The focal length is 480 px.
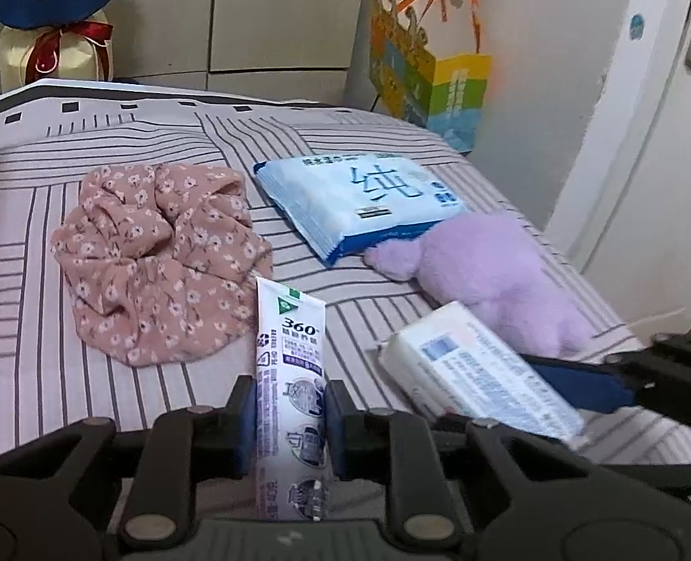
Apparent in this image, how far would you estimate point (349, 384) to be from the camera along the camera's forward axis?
0.197m

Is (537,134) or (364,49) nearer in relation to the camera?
(537,134)

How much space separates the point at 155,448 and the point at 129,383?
0.336 ft

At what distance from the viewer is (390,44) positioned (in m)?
0.729

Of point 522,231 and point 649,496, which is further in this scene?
point 522,231

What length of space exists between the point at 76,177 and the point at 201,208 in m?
0.127

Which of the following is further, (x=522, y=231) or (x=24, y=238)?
(x=522, y=231)

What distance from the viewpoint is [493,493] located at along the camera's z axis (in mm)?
74

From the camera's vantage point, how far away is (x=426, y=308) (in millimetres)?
242

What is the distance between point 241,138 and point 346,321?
191mm

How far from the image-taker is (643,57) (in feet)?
1.650

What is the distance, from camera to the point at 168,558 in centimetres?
5.1

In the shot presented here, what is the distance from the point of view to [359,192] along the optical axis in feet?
0.881

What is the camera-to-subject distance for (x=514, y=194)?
70.8 cm

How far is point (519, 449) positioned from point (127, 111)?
1.259 ft

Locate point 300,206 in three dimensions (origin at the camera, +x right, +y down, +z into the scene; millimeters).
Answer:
(-24, -40, 251)

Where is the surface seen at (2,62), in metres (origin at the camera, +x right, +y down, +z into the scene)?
(-0.522, -0.346, 0.542)

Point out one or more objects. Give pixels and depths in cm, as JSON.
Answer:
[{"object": "toothpaste tube", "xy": [292, 370], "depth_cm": 15.8}]
